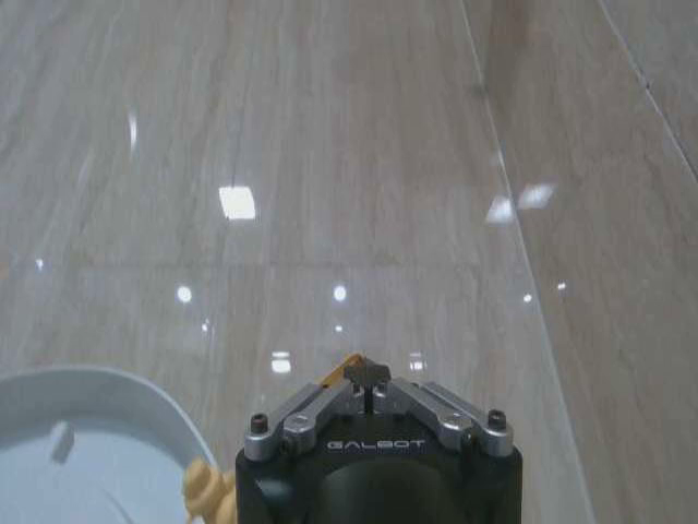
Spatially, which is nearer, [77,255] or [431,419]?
[431,419]

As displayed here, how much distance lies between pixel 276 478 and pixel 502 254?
52.9 centimetres

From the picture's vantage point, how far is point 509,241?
57.3 cm

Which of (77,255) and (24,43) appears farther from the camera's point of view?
(24,43)

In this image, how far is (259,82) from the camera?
2.427 feet

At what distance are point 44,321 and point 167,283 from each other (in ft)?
0.529

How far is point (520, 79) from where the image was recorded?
59.5 cm

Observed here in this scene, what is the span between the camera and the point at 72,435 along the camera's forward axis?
27.5 cm

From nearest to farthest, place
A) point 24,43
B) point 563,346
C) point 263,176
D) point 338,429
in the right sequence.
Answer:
point 338,429 → point 563,346 → point 263,176 → point 24,43

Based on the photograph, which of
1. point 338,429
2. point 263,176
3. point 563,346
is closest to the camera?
point 338,429

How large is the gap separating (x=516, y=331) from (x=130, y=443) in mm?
469

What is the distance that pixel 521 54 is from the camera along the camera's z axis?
59.5 cm

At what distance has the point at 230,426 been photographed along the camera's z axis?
1.474ft

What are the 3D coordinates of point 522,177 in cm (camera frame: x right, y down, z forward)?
(29.3, -11.6, 59.6)

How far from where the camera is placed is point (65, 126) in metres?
0.658

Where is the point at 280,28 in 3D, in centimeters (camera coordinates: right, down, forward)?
(-16.7, -42.5, 83.0)

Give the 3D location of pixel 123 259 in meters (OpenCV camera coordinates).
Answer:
(-0.343, -0.010, 0.527)

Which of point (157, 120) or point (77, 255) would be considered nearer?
point (77, 255)

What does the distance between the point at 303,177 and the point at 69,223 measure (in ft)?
1.232

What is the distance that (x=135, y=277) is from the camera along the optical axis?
51.5 cm

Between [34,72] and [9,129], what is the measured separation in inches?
5.70

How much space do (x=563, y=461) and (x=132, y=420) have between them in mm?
475

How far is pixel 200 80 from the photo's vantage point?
0.740 m
